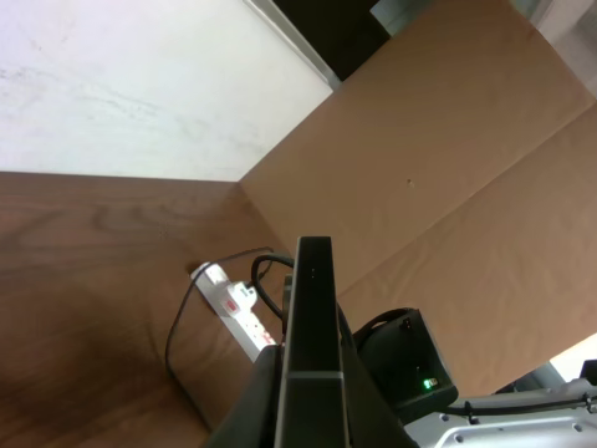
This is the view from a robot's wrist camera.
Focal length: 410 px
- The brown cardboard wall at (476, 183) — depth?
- In camera coordinates, the brown cardboard wall at (476, 183) has a depth of 89.9 cm.
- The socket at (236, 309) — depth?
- In camera coordinates, the socket at (236, 309) has a depth of 65.9 cm.
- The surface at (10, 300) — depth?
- In camera coordinates, the surface at (10, 300) has a depth of 42.3 cm.
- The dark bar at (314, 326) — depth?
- In camera coordinates, the dark bar at (314, 326) has a depth of 8.5 cm.
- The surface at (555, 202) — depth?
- In camera coordinates, the surface at (555, 202) has a depth of 84.6 cm.
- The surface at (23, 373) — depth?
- In camera coordinates, the surface at (23, 373) has a depth of 38.7 cm.
